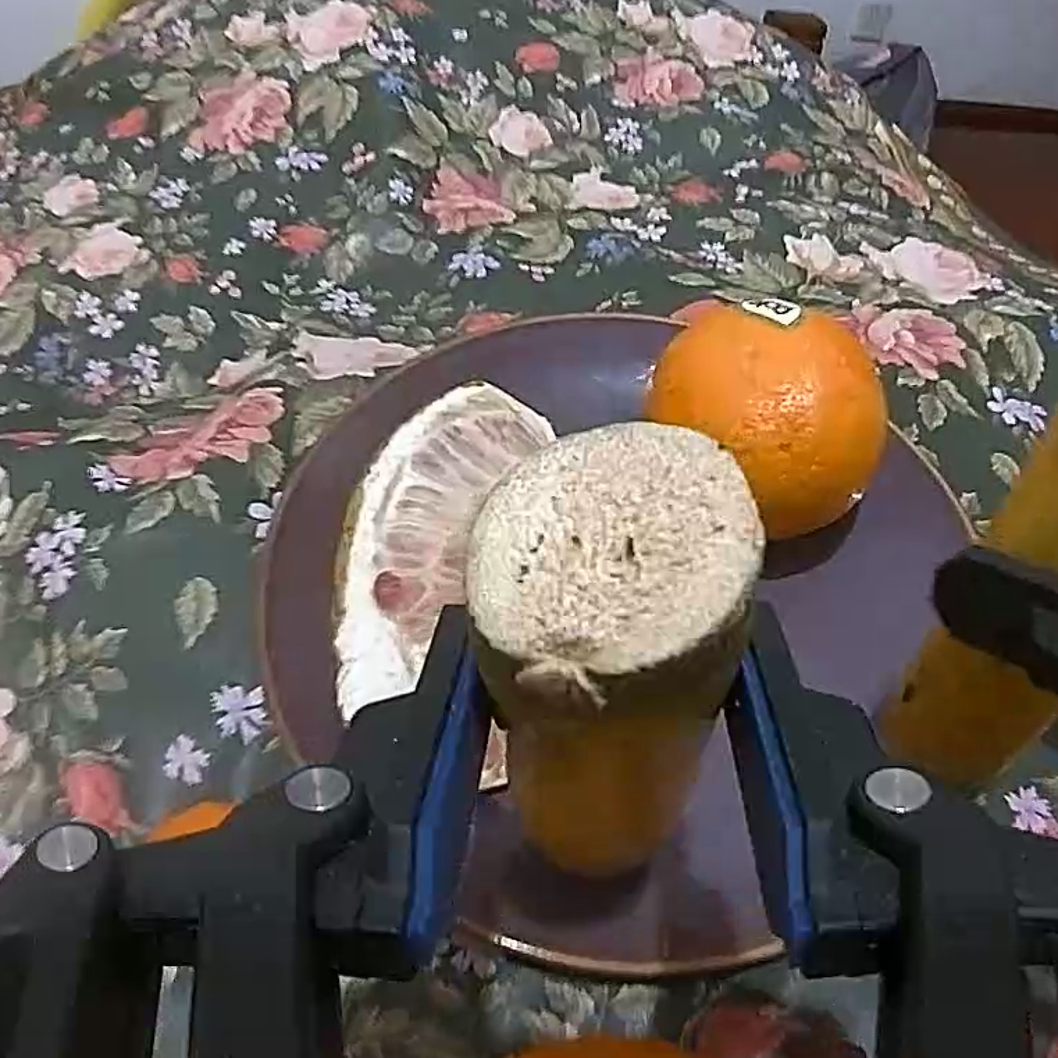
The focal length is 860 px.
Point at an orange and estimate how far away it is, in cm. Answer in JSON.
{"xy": [768, 377], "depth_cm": 21.4}
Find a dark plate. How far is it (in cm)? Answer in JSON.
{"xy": [845, 591], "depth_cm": 23.1}
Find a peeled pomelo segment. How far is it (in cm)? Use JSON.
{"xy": [420, 497], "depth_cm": 21.2}
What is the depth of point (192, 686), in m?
0.186
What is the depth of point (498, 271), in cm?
37.1
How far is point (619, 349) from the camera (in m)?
0.271
